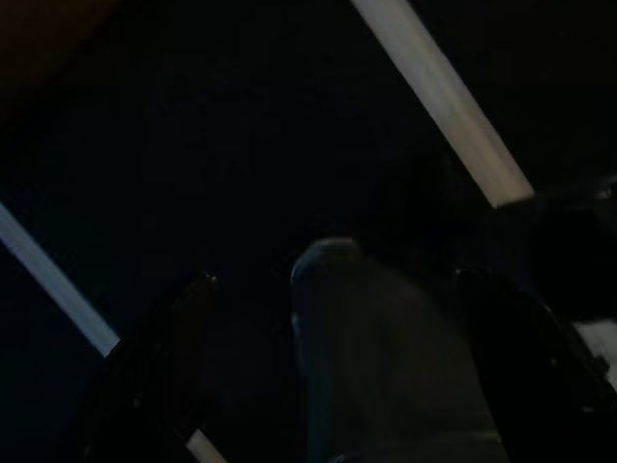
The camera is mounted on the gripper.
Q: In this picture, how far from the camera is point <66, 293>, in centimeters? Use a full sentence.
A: Looking through the camera, point <66, 293> is about 61.8 cm away.
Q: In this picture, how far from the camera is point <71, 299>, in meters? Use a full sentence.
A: Point <71, 299> is at a depth of 0.620 m.
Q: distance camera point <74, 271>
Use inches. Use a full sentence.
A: The estimated depth of point <74, 271> from the camera is 24.2 in.
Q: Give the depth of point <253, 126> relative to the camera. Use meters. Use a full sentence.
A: Relative to the camera, point <253, 126> sits at a depth of 0.596 m.
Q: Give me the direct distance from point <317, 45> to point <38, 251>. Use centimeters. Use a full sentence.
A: Point <317, 45> and point <38, 251> sit about 51.0 cm from each other.
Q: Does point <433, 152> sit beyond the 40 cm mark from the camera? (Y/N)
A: Y
